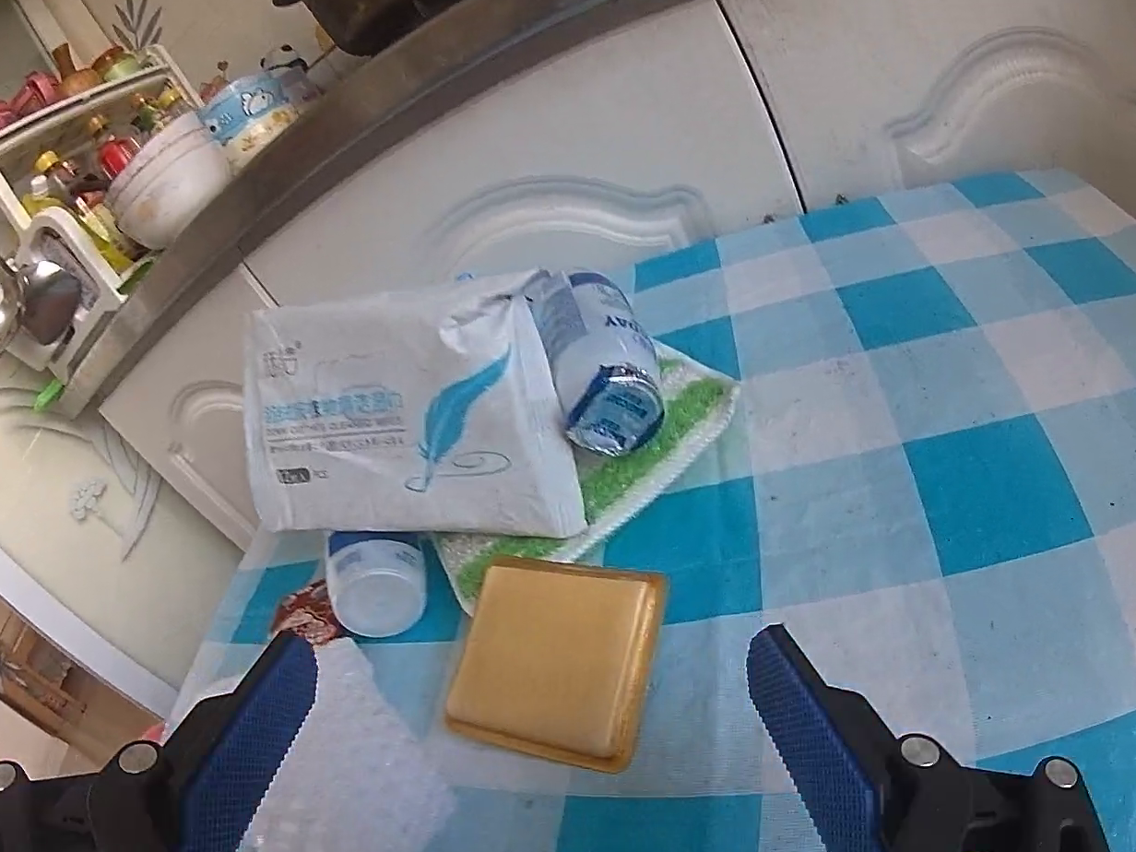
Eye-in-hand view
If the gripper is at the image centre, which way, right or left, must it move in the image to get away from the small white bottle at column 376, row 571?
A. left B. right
B. right
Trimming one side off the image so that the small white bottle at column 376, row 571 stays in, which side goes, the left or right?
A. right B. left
A. right
